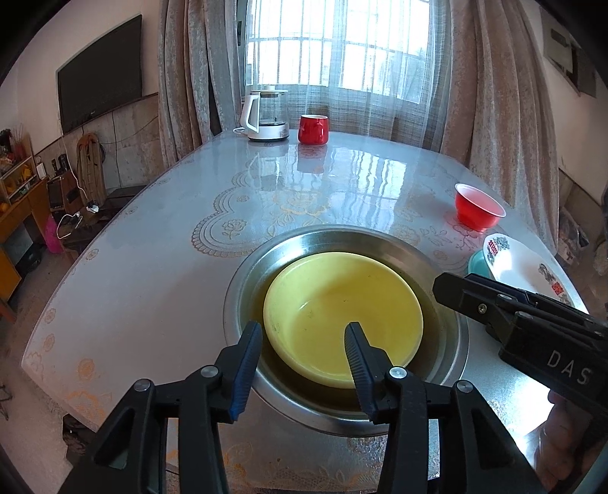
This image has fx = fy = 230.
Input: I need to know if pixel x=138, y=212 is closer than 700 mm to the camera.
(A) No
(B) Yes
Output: (B)
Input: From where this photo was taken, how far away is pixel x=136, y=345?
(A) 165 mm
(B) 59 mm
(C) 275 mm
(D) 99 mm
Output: (A)
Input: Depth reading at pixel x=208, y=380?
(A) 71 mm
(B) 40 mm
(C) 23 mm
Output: (A)
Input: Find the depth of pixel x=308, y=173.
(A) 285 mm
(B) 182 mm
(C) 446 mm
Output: (C)
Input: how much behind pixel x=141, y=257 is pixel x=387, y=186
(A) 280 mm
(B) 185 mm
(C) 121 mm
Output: (B)
